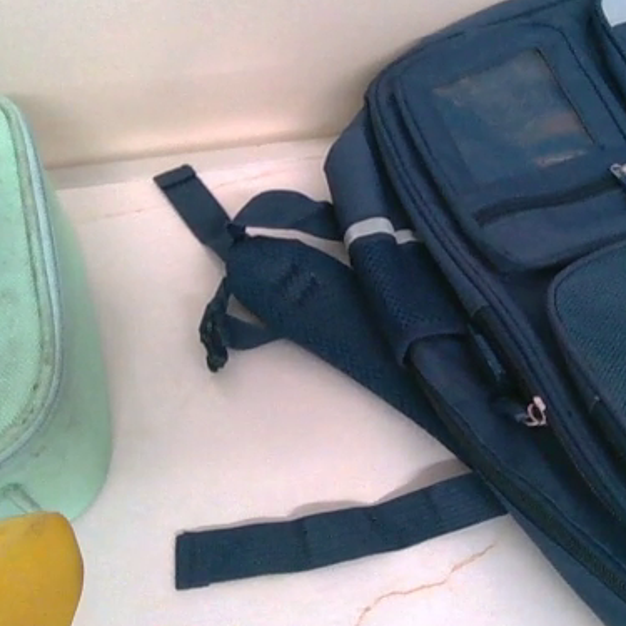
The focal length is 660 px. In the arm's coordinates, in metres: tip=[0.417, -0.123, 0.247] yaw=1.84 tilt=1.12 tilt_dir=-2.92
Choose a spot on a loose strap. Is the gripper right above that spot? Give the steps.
Loose strap: at (336, 530)
Going straight down, the gripper lands: below the picture
Offset right in the picture ≈ -0.014 m
Offset up in the picture ≈ 0.073 m
Picture right, in the arm's axes = (cos(yaw), sin(yaw)) = (cos(1.84), sin(1.84)) = (-0.266, 0.964)
Picture up, in the arm's axes = (-sin(yaw), cos(yaw)) = (-0.964, -0.266)
Move = offset right * picture right + offset up * picture up = -0.014 * (-0.266, 0.964) + 0.073 * (-0.964, -0.266) = (-0.067, -0.033) m
Goal = tip + move = (0.417, -0.123) + (-0.067, -0.033) = (0.350, -0.156) m
Distance to move = sqrt((-0.067)^2 + (-0.033)^2) = 0.075 m
Lined up (within 0.02 m)? 0.075 >= 0.02, so no
